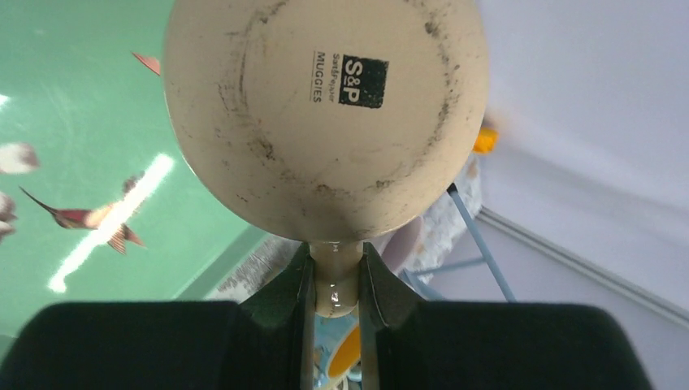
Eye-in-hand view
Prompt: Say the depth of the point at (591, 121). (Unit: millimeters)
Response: 477

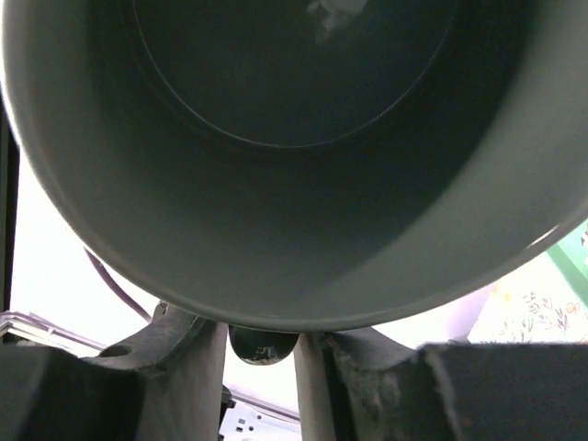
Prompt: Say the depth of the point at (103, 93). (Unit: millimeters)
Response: 85

